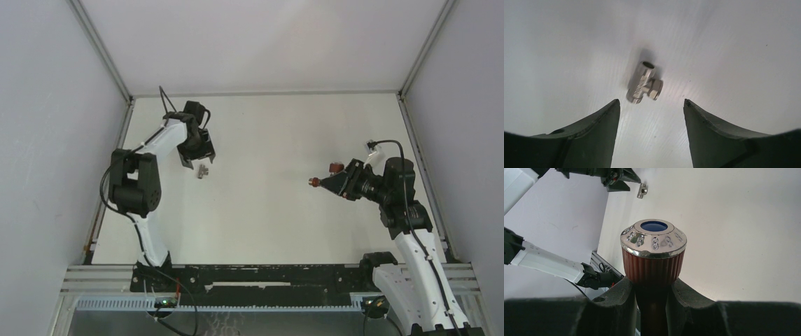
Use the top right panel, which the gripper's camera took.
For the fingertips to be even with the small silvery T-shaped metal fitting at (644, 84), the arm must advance 1.3 inches.
